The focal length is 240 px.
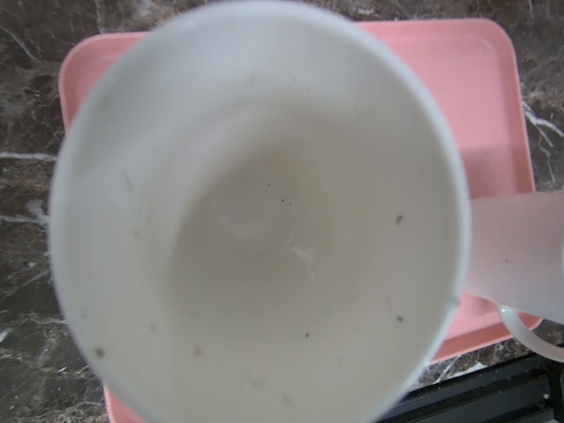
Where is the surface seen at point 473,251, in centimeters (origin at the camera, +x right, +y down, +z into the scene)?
(14.6, 2.9, 19.8)

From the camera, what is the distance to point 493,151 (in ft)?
0.812

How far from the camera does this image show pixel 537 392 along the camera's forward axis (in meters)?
0.255

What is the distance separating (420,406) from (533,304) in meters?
0.126

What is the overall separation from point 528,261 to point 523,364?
163 mm

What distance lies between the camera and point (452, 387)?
23.3 cm

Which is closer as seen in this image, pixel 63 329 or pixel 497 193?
pixel 63 329

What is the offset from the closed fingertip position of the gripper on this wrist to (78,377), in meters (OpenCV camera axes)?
(-0.135, 0.059, 0.061)

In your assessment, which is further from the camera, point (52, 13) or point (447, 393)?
point (447, 393)

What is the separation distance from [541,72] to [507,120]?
0.249 feet

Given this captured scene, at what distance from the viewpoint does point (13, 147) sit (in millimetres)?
148

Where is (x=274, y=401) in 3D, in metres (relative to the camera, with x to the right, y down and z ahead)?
(-0.002, 0.047, 0.063)

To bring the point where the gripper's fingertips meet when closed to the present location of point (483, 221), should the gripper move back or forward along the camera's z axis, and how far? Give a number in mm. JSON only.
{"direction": "forward", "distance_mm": 104}

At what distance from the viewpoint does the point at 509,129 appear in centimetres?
24.9

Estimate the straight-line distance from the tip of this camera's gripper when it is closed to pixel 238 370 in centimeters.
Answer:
2.4

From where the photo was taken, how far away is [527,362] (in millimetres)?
255

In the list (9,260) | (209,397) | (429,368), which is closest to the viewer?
(209,397)

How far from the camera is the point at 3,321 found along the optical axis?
5.66 inches

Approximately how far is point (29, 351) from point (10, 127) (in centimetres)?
14.6

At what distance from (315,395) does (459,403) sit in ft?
0.845

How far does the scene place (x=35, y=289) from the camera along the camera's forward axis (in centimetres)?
14.9

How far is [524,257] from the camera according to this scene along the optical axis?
16.7 centimetres

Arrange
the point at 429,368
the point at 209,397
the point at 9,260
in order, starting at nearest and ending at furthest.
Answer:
the point at 209,397 → the point at 9,260 → the point at 429,368

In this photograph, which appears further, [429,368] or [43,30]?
[429,368]

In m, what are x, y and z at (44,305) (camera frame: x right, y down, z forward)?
(-0.166, 0.062, 0.150)

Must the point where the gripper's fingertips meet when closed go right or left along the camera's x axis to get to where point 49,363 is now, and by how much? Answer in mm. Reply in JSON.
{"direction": "left", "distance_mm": 152}

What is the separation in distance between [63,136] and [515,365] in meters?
0.437
